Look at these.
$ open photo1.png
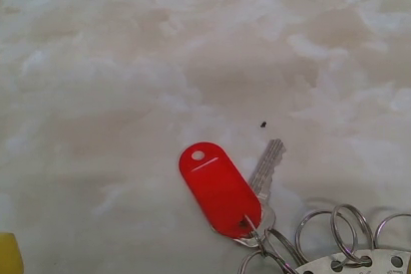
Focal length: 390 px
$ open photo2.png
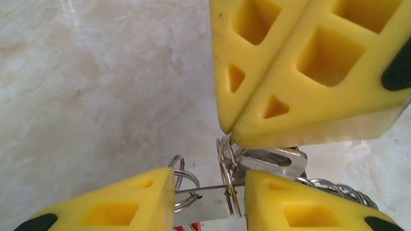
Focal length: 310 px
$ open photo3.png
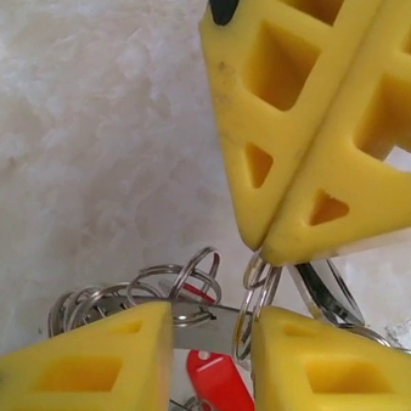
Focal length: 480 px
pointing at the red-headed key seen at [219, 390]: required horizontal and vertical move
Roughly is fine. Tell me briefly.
Shift 0 in right and 5 in down.
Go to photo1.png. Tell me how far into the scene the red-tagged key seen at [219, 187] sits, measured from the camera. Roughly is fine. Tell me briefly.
Close to 7 in.
